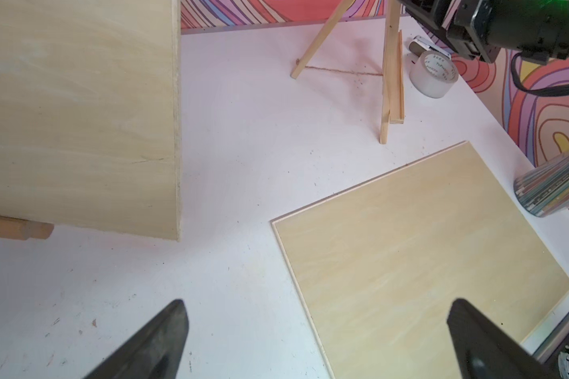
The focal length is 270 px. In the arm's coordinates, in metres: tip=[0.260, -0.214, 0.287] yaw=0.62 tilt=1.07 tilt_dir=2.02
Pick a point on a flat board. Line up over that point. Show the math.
Flat board: pixel (410, 261)
Where the gripper would land: (253, 340)
Gap right in the image ≈ 0.223 m
Gap up in the image ≈ 0.096 m
Image right, in the arm's axes = (cos(yaw), sin(yaw)) = (cos(0.62), sin(0.62)) = (0.814, 0.581)
Image up, in the arm's axes = (-sin(yaw), cos(yaw)) = (-0.581, 0.814)
Move = gap right × image right + gap up × image up = 0.223 × (0.814, 0.581) + 0.096 × (-0.581, 0.814) = (0.126, 0.208) m
New position = tip + move = (0.260, -0.214) + (0.126, 0.208) = (0.386, -0.006) m
Length of the move = √(0.126² + 0.208²) = 0.243 m
Already lined up (within 0.02 m)? 0.243 ≥ 0.02, so no
